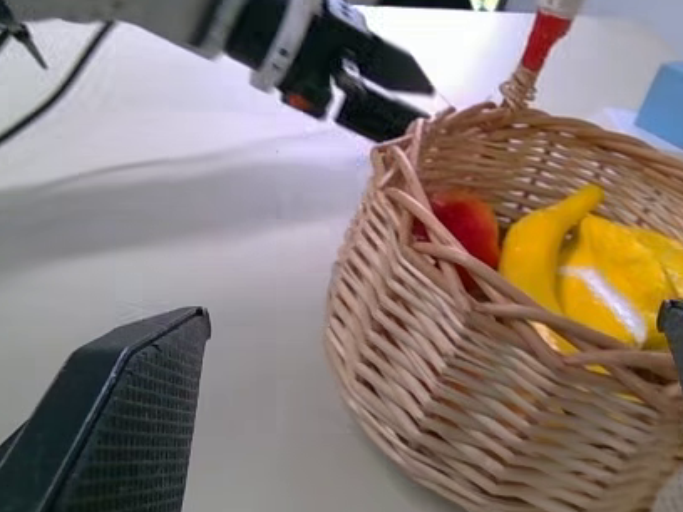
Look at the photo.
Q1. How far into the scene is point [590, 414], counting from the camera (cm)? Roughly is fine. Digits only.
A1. 21

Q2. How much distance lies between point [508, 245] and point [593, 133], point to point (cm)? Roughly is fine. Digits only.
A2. 8

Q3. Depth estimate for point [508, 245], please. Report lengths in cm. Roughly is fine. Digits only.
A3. 34

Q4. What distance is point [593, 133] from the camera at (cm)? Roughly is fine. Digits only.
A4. 35

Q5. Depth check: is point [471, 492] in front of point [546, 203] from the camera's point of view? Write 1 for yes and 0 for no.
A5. 1

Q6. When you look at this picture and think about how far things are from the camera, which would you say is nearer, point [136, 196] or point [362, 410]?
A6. point [362, 410]

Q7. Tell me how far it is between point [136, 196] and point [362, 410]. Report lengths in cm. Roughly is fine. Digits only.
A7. 20

